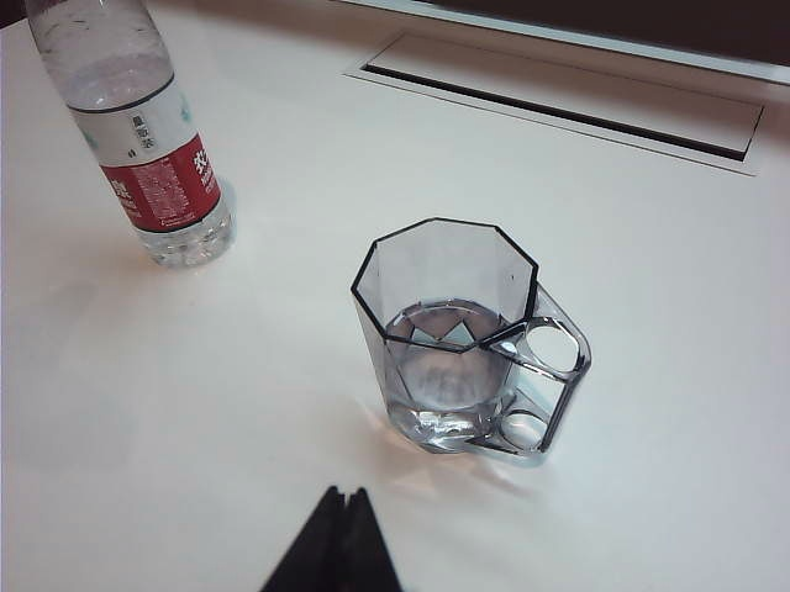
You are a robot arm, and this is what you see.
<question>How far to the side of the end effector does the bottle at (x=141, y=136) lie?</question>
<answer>Roughly 150 millimetres to the left for the bottle at (x=141, y=136).</answer>
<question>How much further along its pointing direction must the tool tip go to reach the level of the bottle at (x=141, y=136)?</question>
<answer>Close to 265 millimetres.</answer>
